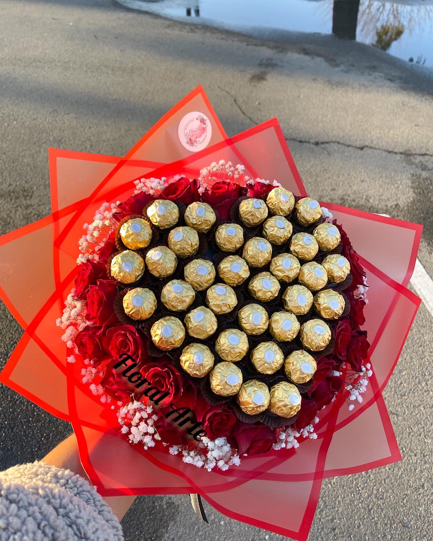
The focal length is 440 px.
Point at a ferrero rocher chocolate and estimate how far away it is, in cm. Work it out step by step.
Position in the image: (225, 379)
Opposite edges: (224, 396), (226, 362)
Apparent span = √((226 − 224)² + (396 − 362)²) = 34 px
True span ≈ 3.0 cm
Distance from the camera = focal length × true span / apparent span = 440 × 3.0 / 34 = 38.8 cm
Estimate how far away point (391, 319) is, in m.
0.516
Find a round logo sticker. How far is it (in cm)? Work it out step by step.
Position in the image: (195, 131)
Opposite edges: (194, 151), (195, 111)
Apparent span = √((195 − 194)² + (151 − 111)²) = 40 px
True span ≈ 5.0 cm
Distance from the camera = focal length × true span / apparent span = 440 × 5.0 / 40 = 55.0 cm
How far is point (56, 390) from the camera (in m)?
0.442
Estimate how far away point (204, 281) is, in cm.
42.4
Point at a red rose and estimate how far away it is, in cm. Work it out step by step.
Position in the image: (252, 438)
Opposite edges: (230, 438), (275, 440)
Apparent span = √((275 − 230)² + (440 − 438)²) = 45 px
True span ≈ 4.1 cm
Distance from the camera = focal length × true span / apparent span = 440 × 4.1 / 45 = 40.1 cm
